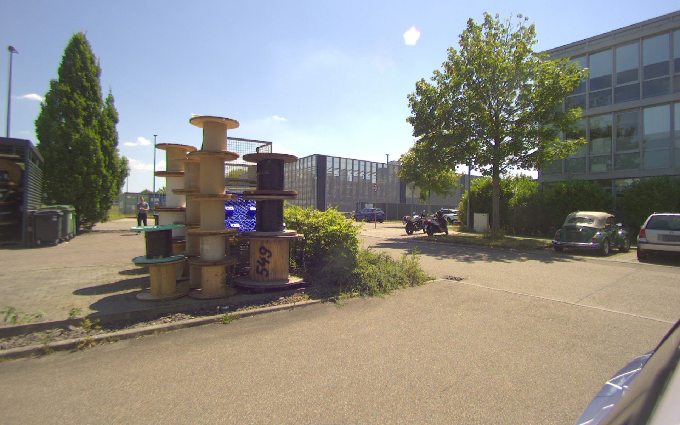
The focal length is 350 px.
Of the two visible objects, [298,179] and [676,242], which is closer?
[676,242]

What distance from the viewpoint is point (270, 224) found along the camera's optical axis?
622 cm

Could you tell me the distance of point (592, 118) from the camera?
20.4 meters

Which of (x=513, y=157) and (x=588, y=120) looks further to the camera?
(x=588, y=120)

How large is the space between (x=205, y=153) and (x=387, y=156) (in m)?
37.2

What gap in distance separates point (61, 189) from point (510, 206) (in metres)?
22.4

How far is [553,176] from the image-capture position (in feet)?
70.6

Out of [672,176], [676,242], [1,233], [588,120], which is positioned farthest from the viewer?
[588,120]

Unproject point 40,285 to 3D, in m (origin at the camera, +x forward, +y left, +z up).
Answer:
(6.35, 5.33, -1.34)

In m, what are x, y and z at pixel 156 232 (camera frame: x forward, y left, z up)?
(5.62, 2.86, -0.36)

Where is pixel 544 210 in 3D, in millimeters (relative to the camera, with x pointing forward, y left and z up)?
(18803, -11170, -102)

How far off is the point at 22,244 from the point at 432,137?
1675 centimetres

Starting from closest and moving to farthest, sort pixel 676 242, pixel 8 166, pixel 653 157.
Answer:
pixel 676 242
pixel 8 166
pixel 653 157

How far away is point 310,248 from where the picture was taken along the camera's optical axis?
289 inches

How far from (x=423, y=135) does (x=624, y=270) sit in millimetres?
9932

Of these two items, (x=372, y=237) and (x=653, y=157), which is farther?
(x=653, y=157)

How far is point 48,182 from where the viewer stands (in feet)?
55.5

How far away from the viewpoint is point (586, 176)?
2034cm

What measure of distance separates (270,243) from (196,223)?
135cm

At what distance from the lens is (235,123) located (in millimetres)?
6036

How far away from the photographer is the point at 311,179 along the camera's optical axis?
2037 inches

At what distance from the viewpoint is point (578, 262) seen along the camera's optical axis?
32.9ft

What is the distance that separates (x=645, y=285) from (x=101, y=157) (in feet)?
66.1
